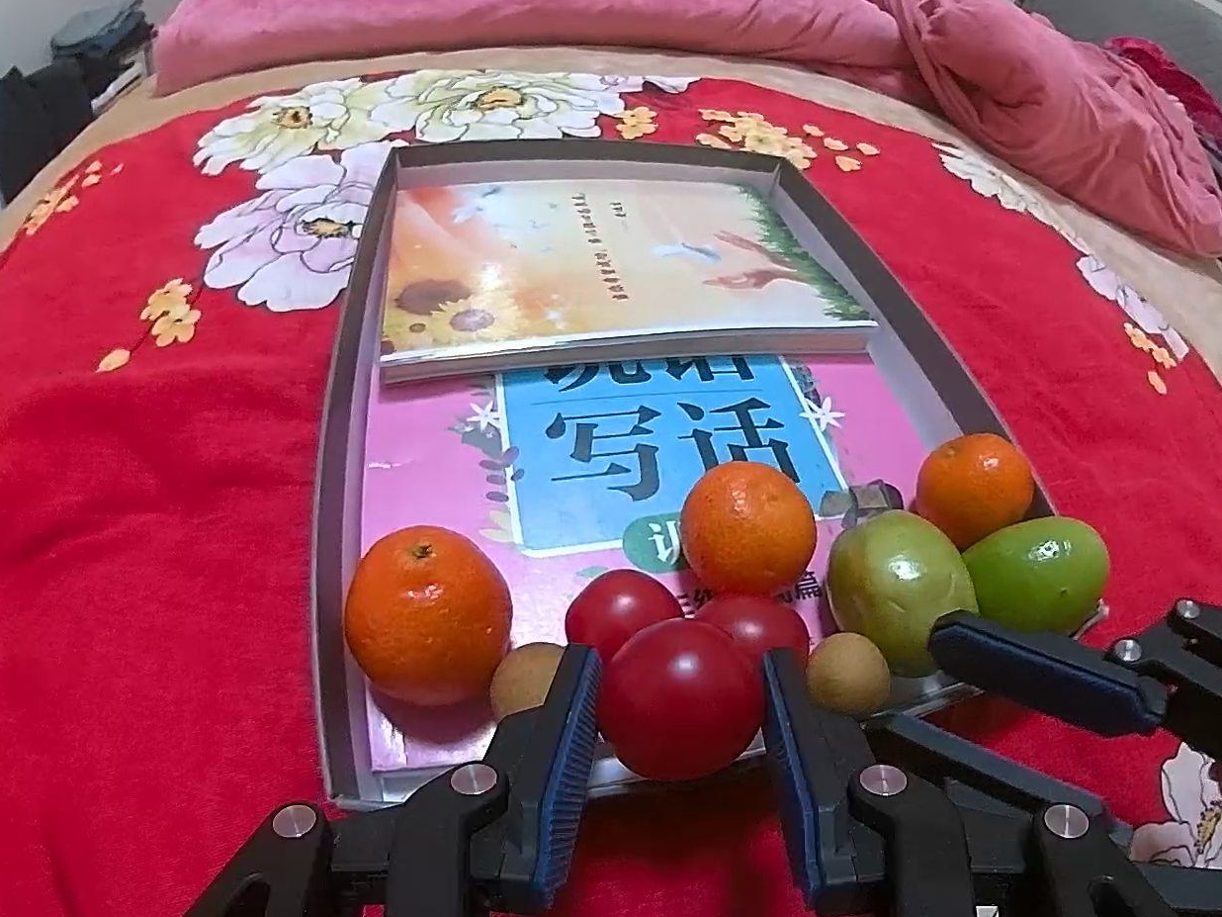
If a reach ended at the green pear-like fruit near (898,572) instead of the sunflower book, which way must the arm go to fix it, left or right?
left

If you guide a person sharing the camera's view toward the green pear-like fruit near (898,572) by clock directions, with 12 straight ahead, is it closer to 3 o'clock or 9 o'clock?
3 o'clock

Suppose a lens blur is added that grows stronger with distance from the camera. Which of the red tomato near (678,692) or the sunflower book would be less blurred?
the red tomato

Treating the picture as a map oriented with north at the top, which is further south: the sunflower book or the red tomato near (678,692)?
the red tomato

